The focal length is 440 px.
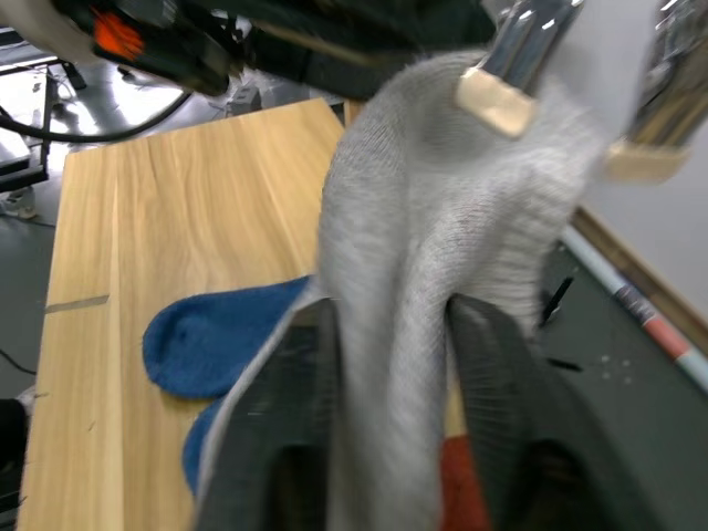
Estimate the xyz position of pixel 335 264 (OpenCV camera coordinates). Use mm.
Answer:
(-5, 0, 98)

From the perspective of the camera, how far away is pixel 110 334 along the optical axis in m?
0.32

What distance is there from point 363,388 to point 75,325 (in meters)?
0.32

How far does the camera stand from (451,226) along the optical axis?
3.86 inches

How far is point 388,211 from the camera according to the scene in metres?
0.10

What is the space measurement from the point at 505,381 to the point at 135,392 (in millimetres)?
288

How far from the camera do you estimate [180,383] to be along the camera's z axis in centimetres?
27.8

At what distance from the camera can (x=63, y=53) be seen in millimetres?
152

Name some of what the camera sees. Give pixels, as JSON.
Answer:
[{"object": "metal clip", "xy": [512, 62]}]

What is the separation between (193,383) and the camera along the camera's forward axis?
0.911 ft

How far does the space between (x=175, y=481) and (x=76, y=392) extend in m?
0.10

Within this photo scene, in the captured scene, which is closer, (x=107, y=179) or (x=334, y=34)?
(x=334, y=34)

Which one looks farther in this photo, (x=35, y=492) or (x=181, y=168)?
(x=181, y=168)

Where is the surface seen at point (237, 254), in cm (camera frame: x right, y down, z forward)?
(-10.2, -0.9, 37.4)

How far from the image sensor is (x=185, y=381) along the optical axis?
27.9cm

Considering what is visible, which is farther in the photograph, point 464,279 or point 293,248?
point 293,248

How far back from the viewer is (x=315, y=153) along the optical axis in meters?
0.47

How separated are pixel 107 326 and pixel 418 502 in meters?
0.31
